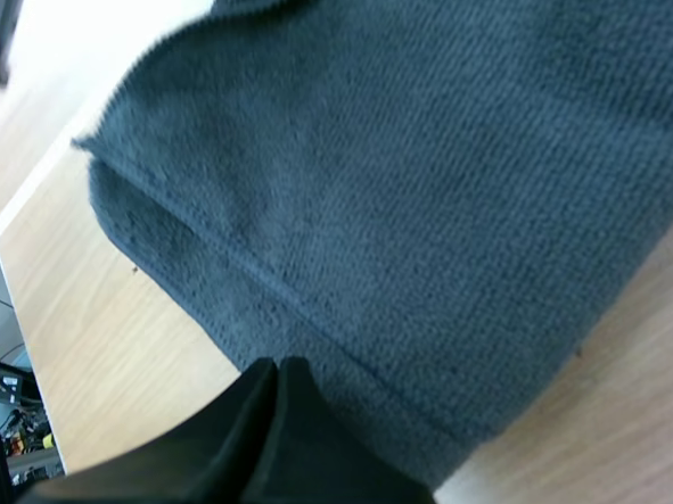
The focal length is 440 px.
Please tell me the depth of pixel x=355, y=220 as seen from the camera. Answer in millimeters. 125 mm
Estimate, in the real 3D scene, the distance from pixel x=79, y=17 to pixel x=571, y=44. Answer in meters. 0.286 m
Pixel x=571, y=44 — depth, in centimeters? 10.4 cm
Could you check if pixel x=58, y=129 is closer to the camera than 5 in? No
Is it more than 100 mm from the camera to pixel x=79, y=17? Yes
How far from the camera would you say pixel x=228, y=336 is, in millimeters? 144 mm
